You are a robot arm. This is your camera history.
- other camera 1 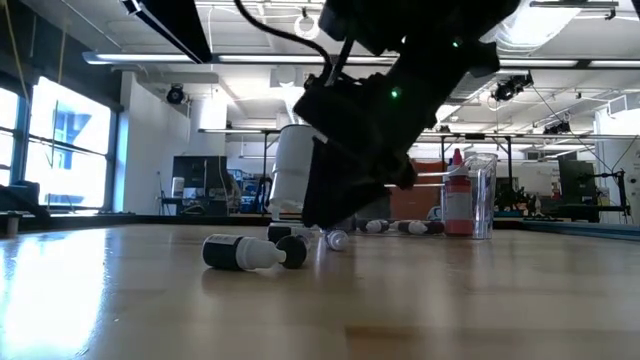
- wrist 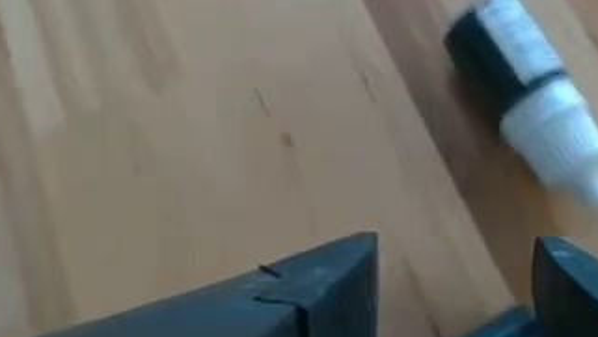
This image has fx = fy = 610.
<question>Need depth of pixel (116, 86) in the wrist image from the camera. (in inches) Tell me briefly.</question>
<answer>It's 6.3 in away.</answer>
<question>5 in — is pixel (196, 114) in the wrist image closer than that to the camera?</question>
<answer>No.</answer>
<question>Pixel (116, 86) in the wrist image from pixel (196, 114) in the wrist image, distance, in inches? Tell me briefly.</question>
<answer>I'd say 0.9 in.</answer>
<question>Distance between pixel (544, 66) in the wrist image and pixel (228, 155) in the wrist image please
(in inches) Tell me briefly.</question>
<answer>Roughly 3.0 in.</answer>
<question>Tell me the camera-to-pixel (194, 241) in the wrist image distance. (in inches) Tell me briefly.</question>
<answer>Estimated at 5.7 in.</answer>
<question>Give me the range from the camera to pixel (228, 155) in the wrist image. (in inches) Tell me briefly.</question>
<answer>5.8 in from the camera.</answer>
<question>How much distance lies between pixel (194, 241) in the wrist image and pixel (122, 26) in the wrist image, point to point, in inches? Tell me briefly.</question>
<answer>It comes to 2.4 in.</answer>
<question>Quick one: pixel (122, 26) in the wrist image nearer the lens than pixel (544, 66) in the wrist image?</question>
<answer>No.</answer>
